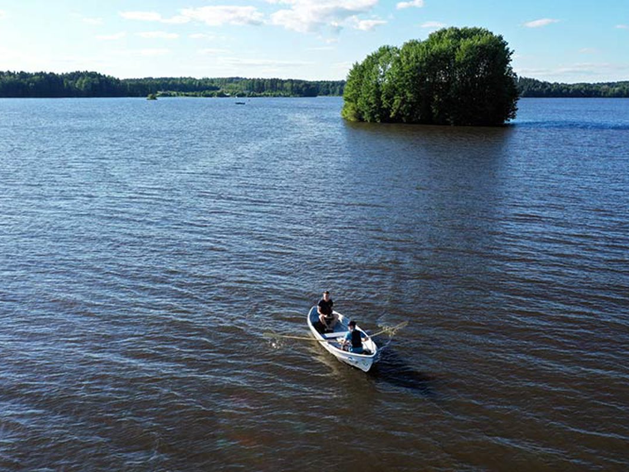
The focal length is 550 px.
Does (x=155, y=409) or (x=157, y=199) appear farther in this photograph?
(x=157, y=199)

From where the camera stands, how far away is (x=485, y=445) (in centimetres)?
1717

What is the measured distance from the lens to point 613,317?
25.1m

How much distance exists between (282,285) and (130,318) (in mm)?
7848

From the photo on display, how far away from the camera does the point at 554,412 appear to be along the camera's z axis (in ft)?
61.3

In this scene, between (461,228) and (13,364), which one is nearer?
(13,364)

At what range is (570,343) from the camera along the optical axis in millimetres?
23048

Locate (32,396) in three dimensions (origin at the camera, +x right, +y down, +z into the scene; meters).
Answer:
(-10.33, 5.87, 20.48)

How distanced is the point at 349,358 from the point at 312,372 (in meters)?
1.59

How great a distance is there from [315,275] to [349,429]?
13.3 metres

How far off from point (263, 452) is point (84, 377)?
847 centimetres

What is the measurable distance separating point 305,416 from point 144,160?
56103mm

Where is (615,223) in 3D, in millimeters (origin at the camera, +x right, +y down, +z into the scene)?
(21570, -868, 38296)

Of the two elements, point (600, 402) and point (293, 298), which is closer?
point (600, 402)

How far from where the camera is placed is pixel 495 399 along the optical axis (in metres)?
19.5

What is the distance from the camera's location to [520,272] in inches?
1199

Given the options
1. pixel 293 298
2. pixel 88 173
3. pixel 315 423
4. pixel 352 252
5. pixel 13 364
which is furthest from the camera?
pixel 88 173

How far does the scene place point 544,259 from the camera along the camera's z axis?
3213 cm

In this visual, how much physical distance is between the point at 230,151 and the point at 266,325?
55.6 meters

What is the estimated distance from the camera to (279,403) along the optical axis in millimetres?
19665

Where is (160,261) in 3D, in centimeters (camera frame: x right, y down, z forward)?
(-921, 150, 3305)

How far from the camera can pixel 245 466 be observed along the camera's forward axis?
16.7 metres

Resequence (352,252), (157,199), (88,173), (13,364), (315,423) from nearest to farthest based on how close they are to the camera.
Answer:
(315,423), (13,364), (352,252), (157,199), (88,173)
